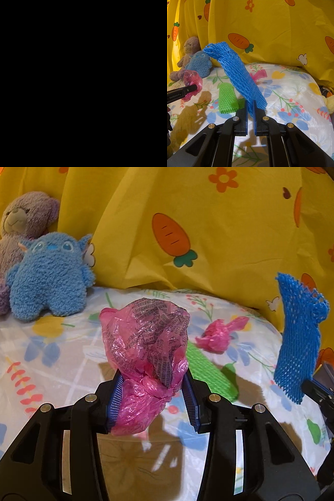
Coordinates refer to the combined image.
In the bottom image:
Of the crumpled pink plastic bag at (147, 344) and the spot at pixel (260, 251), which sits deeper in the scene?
the spot at pixel (260, 251)
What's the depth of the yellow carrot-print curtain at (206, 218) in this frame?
around 30.2 cm
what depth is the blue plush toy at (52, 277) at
around 21.0 cm
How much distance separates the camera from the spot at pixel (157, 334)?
around 8.6 cm
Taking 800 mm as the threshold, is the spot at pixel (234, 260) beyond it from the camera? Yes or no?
no
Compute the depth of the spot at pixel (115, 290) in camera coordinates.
around 33.4 cm
